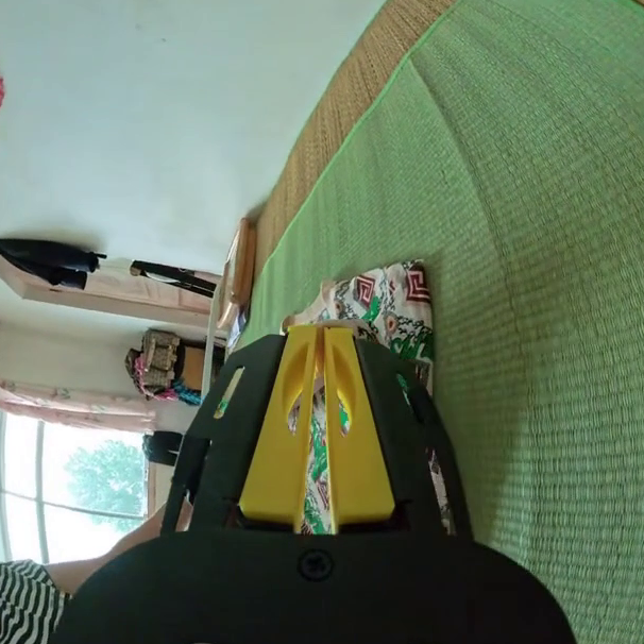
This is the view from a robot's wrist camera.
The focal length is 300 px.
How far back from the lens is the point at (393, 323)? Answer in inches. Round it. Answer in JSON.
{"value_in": 11}

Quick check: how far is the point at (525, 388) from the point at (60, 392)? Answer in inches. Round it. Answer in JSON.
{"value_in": 144}

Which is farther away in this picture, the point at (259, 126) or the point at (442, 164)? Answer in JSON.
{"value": "point at (259, 126)"}

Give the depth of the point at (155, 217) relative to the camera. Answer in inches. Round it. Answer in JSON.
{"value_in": 41}

